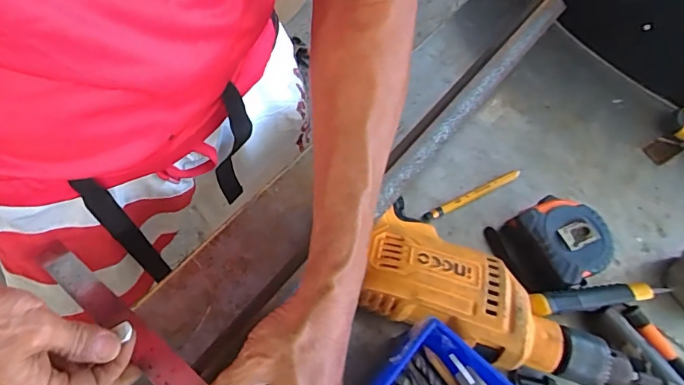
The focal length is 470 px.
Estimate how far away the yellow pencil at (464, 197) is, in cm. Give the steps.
Edge pixels: (422, 220), (520, 171)
Real size across the line of sight ≈ 11.8 cm
Apparent size = √((520 − 422)² + (220 − 171)²) = 110 px
Depth = focal length × real size ÷ apparent size = 470 × 11.8 ÷ 110 = 50.4 cm
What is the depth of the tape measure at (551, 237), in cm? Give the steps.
Edge pixels: (514, 274), (598, 213)
Real size across the line of sight ≈ 10.2 cm
Apparent size = √((598 − 514)² + (274 − 213)²) = 104 px
Depth = focal length × real size ÷ apparent size = 470 × 10.2 ÷ 104 = 46.1 cm
